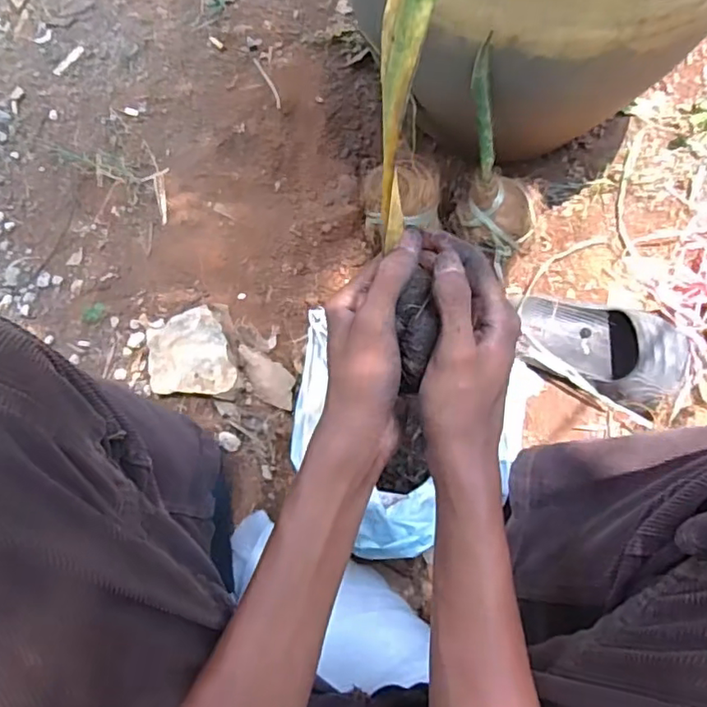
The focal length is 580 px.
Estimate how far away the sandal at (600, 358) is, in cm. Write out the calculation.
Edge pixels: (518, 308), (685, 381)
Real size ~ 22.1 cm
Size in pixels = sqrt((685 - 518)**2 + (381 - 308)**2) = 182 px
Distance from the camera = focal length * real size / size in pixels = 580 * 22.1 / 182 = 70.4 cm
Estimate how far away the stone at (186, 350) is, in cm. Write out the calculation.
Edge pixels: (147, 369), (237, 369)
Real size ~ 11.6 cm
Size in pixels = 237 - 147 = 90 px
Distance from the camera = focal length * real size / size in pixels = 580 * 11.6 / 90 = 74.8 cm
